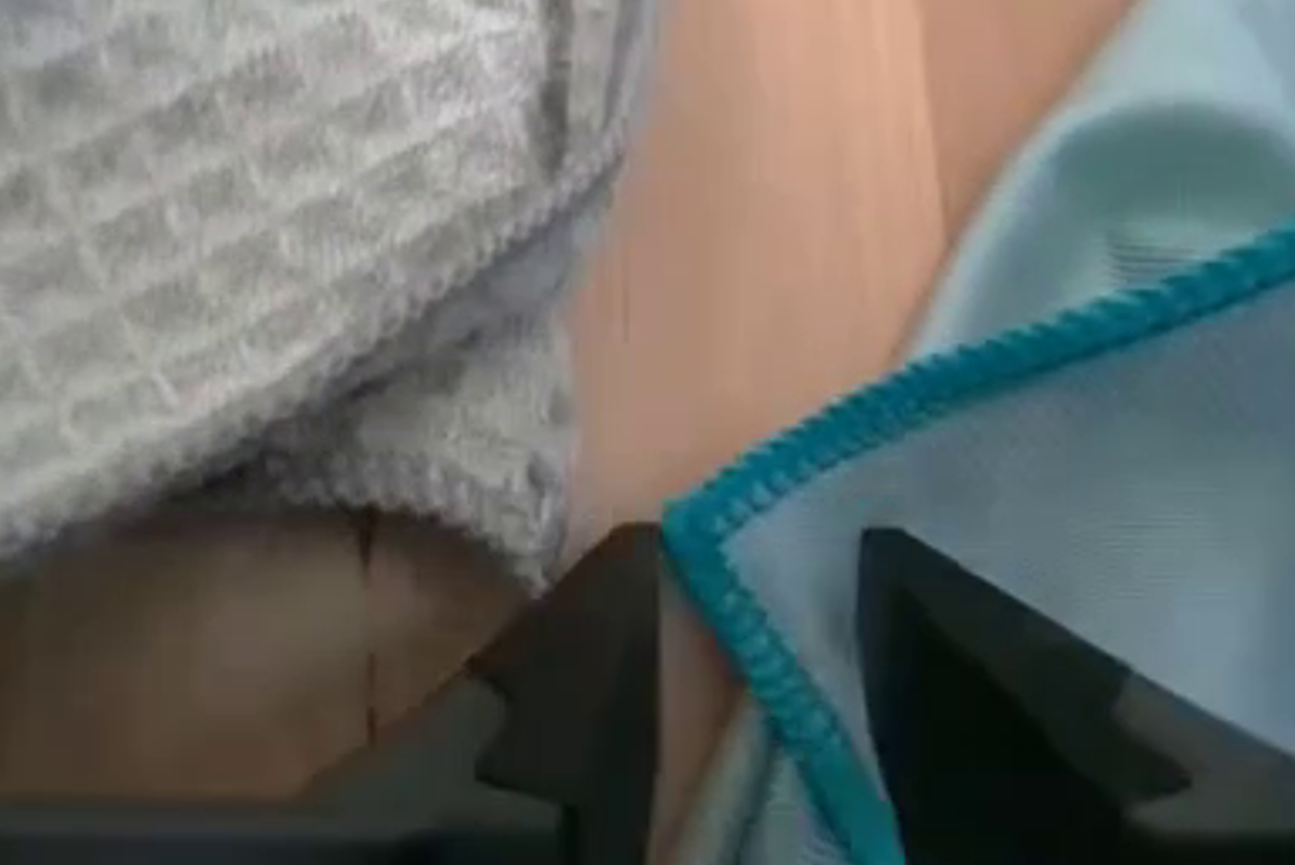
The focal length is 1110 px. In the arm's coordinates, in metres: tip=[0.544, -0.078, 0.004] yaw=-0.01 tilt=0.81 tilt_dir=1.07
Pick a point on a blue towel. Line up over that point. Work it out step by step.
Blue towel: pixel (1209, 462)
Spot straight below the gripper: (718, 610)
Offset right in the image ≈ 0.065 m
Offset up in the image ≈ 0.021 m
Image right, in the arm's axes = (cos(yaw), sin(yaw)) = (cos(-0.01), sin(-0.01)) = (1.000, -0.010)
Image up, in the arm's axes = (-sin(yaw), cos(yaw)) = (0.010, 1.000)
Move = offset right · image right + offset up · image up = 0.065 · (1.000, -0.010) + 0.021 · (0.010, 1.000) = (0.065, 0.020) m
Goal = tip + move = (0.544, -0.078) + (0.065, 0.020) = (0.609, -0.058) m
Distance to move = √(0.065² + 0.020²) = 0.068 m
Lined up before moving (within 0.02 m)? 0.068 ≥ 0.02, so no
